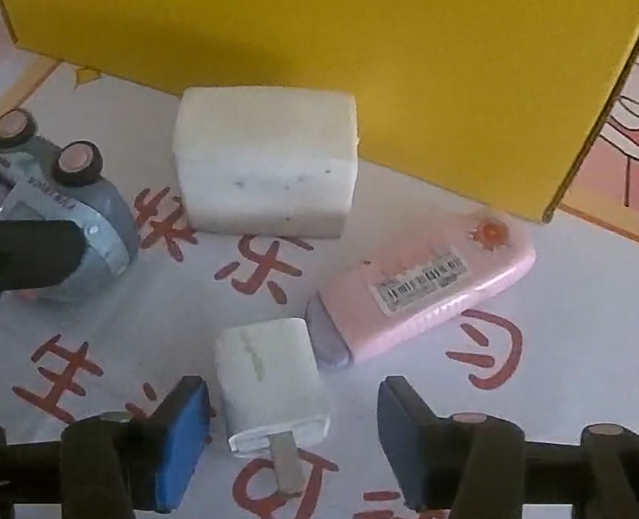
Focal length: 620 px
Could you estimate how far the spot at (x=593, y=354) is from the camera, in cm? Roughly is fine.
19 cm

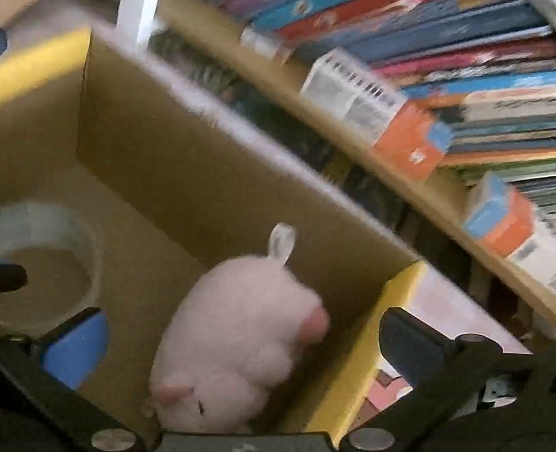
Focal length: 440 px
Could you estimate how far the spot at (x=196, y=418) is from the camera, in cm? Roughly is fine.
19 cm

